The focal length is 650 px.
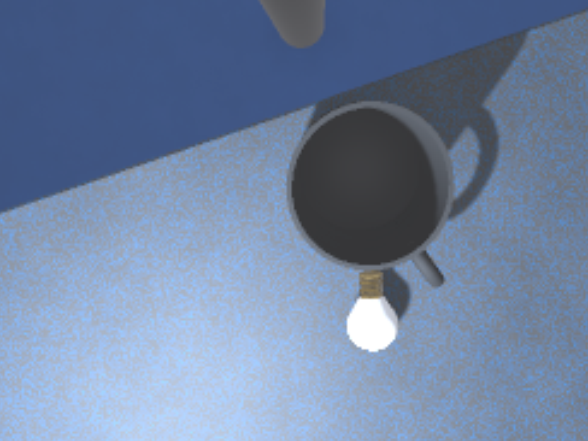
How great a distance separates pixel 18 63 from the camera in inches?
51.98

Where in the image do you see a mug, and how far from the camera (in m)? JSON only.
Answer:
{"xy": [372, 186], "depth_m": 0.460}

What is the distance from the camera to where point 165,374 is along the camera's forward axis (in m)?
0.495

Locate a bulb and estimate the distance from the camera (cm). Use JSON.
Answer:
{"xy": [372, 314], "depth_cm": 44.6}

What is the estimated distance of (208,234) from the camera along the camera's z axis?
0.475 metres

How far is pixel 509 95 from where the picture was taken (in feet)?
1.476

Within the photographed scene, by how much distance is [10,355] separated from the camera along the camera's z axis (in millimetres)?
498

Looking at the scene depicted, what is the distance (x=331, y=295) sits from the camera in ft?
1.570

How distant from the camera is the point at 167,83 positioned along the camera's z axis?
131.3cm

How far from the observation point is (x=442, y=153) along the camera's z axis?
1.143ft
